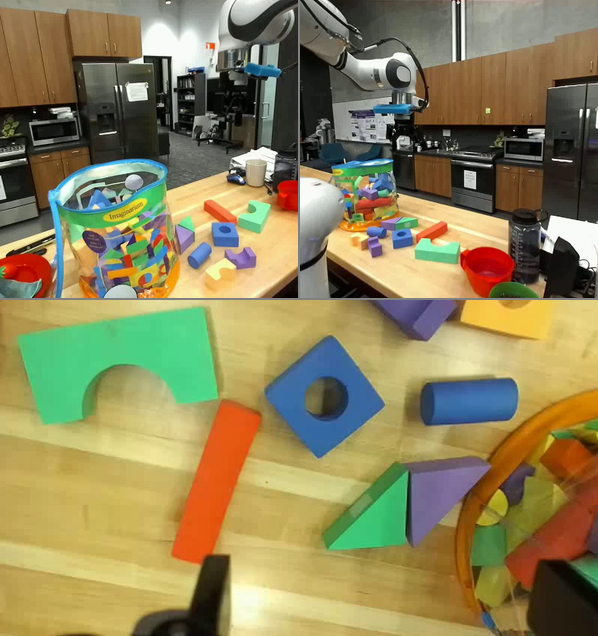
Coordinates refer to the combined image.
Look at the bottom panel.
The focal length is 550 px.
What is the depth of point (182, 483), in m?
0.525
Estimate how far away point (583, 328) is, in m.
0.497
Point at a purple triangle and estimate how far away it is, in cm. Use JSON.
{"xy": [443, 490], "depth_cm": 50.1}
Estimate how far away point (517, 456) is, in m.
0.500
